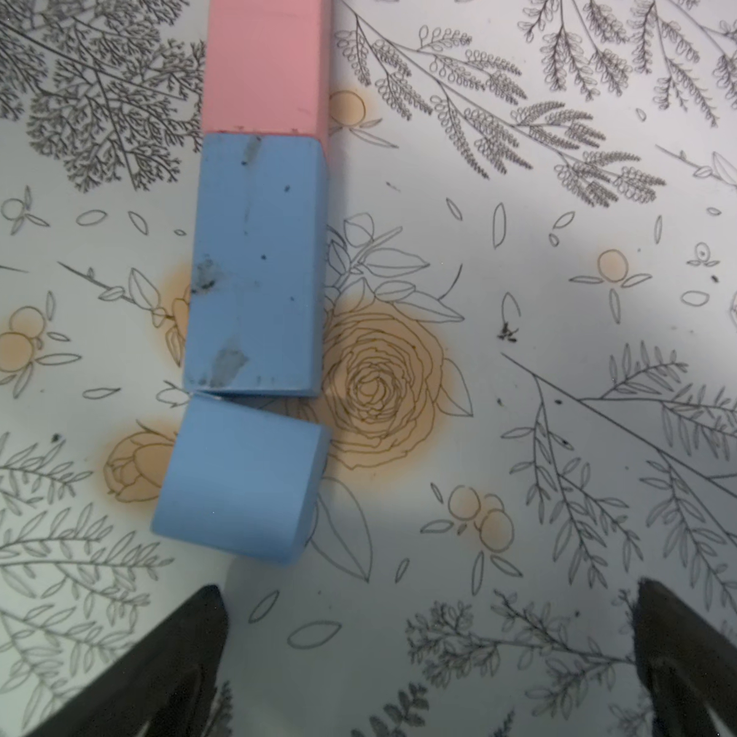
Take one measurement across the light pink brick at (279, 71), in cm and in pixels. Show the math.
Real size ≈ 3.2 cm
Endpoints: (206, 67), (328, 75)
Size in the image = √((328 − 206)² + (75 − 67)²) = 122 px
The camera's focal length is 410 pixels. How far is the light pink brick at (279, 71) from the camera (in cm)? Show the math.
Depth = focal length × real size ÷ size in the image = 410 × 3.2 ÷ 122 = 10.8 cm
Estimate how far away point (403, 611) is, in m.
0.106
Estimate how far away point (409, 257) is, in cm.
12.1
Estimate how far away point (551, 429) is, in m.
0.116
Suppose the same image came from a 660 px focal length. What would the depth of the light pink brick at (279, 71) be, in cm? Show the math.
Depth = focal length × real size ÷ size in the image = 660 × 3.2 ÷ 122 = 17.3 cm
